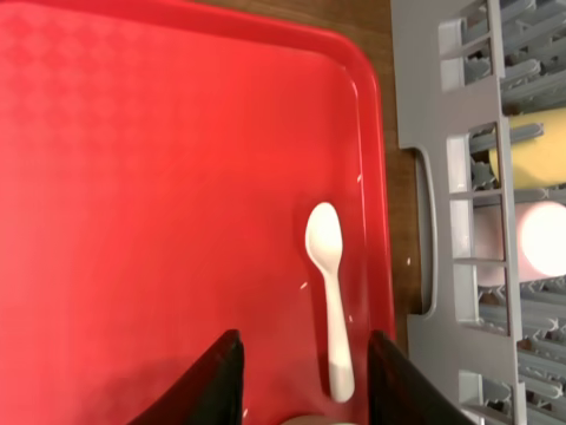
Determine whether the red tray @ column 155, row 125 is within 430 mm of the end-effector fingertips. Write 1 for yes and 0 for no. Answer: 1
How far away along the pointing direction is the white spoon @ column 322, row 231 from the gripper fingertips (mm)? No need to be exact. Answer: about 190 mm
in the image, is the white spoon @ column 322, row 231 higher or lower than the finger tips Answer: higher
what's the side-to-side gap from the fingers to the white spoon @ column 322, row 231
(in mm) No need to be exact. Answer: right: 11 mm
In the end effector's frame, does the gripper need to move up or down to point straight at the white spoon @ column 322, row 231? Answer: down
